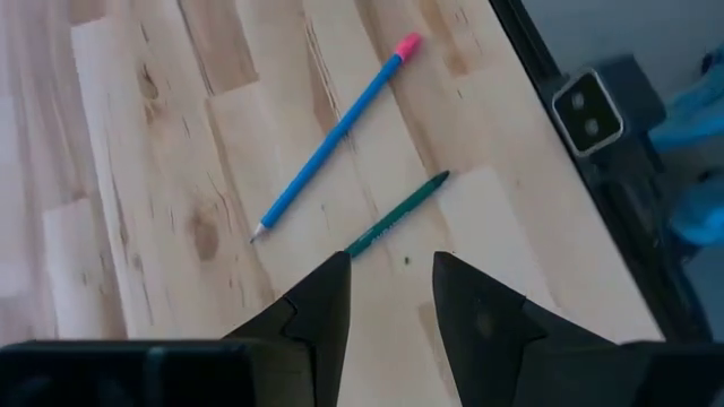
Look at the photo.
[request] How far is it from the fingertips to the dark green crayon near <398, 213>?
[reply] 13 cm
